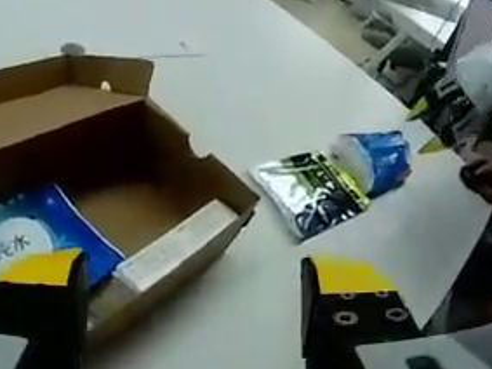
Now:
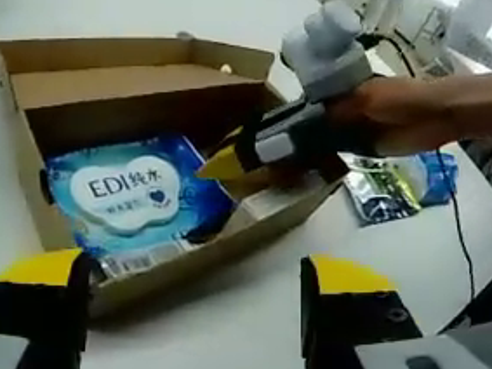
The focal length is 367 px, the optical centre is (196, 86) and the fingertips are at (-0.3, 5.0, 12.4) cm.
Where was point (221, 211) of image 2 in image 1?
[108, 272]
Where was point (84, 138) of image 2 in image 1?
out of view
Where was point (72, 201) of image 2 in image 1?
out of view
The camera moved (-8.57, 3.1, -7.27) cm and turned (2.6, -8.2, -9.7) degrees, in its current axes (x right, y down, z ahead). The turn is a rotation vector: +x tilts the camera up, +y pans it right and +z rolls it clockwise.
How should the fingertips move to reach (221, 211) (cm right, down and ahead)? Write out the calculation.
Same point in image 1: (108, 272)
Lens distortion: too large to triangulate
Depth by eye ≈ 34.9 cm
Right of the camera ≈ 2.5 cm
Down from the camera ≈ 12.4 cm
Offset = (right, down, depth) − fingertips = (2.5, 12.4, 34.9) − (-0.3, 5.0, 12.4) = (2.8, 7.4, 22.5) cm
Would the fingertips close on that exact spot? no
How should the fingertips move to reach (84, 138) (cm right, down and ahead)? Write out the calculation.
Same point in image 1: out of view, so can't triangulate
Depth by eye ≈ 32.5 cm
Right of the camera ≈ -10.3 cm
Down from the camera ≈ 4.8 cm
Offset = (right, down, depth) − fingertips = (-10.3, 4.8, 32.5) − (-0.3, 5.0, 12.4) = (-10.0, -0.2, 20.1) cm
Would the fingertips close on that exact spot? no
